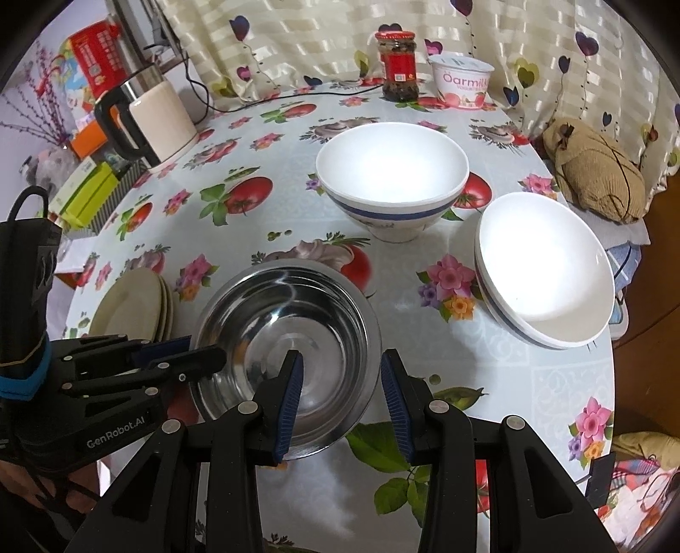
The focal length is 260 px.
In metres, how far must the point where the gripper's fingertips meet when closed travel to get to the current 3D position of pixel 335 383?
0.050

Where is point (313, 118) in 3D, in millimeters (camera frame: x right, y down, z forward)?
(-45, -291, 375)

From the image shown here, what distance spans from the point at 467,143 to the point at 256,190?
0.913 feet

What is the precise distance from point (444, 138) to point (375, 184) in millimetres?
71

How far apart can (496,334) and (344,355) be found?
11.1cm

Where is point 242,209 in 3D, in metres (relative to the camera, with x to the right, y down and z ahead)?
(-0.112, -0.092, 0.279)

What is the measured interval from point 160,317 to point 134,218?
11.70 inches

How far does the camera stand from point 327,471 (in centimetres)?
14.2

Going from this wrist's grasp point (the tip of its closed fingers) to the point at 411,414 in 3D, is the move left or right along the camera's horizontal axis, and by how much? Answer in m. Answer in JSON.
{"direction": "right", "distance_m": 0.021}

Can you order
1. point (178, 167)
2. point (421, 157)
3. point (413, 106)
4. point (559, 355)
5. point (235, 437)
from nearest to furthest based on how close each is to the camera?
point (235, 437), point (559, 355), point (421, 157), point (413, 106), point (178, 167)

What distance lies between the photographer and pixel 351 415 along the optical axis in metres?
0.124

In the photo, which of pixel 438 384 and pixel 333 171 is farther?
pixel 333 171

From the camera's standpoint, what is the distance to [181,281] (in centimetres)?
24.6

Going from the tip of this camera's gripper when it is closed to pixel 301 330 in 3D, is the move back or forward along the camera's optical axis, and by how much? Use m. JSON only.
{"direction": "forward", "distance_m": 0.065}

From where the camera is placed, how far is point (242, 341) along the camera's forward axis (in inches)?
7.46

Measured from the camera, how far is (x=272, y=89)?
1.550 ft

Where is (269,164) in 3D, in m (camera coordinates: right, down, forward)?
(-0.094, -0.168, 0.315)

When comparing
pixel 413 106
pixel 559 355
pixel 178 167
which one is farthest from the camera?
pixel 178 167

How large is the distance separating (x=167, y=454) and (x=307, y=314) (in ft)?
0.491

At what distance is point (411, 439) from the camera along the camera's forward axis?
66 mm

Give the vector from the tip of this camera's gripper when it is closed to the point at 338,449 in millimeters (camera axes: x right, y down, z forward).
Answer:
(-2, 68, 19)

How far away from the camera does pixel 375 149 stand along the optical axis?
0.197 m

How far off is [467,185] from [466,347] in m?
0.172

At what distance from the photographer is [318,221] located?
9.62 inches

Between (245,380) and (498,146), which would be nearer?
(245,380)

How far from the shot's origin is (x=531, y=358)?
147 millimetres
